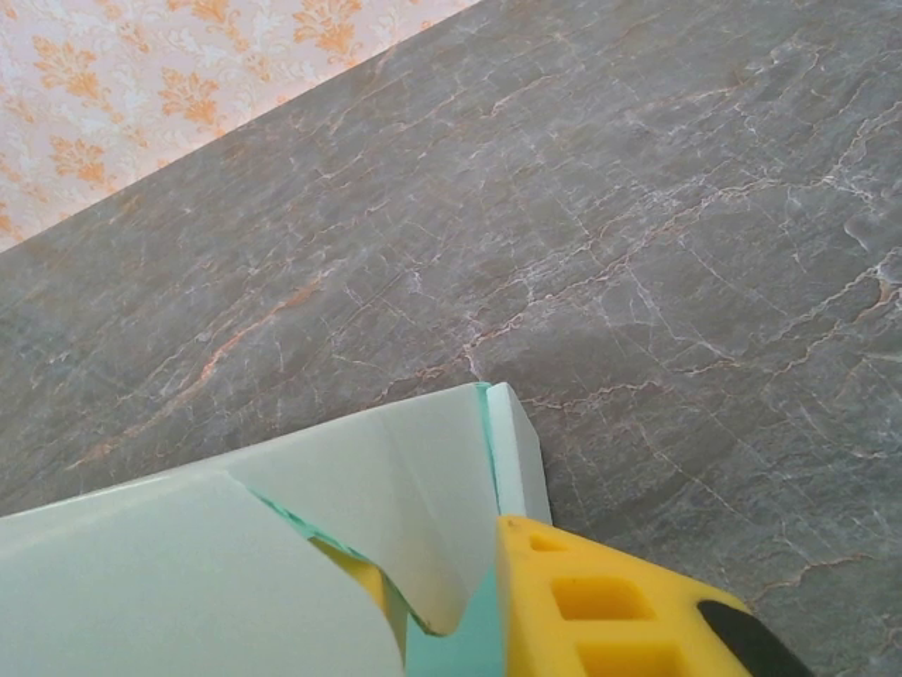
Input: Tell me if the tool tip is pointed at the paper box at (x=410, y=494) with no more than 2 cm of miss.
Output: Yep.
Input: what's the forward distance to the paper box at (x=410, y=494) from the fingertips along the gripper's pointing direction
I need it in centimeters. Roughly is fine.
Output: 1 cm.
